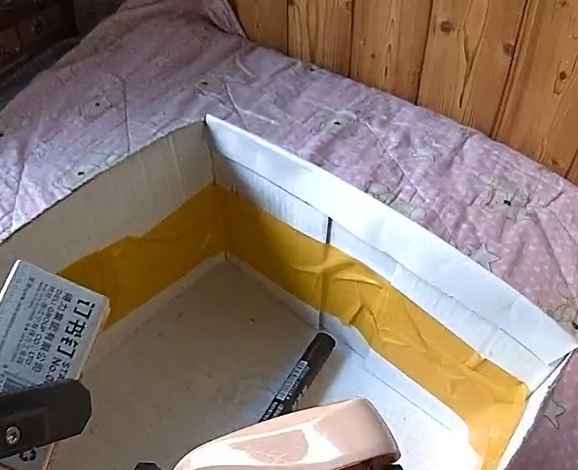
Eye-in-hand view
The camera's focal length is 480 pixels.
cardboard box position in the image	(425, 266)
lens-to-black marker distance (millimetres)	270
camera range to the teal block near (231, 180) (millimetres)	teal block not visible
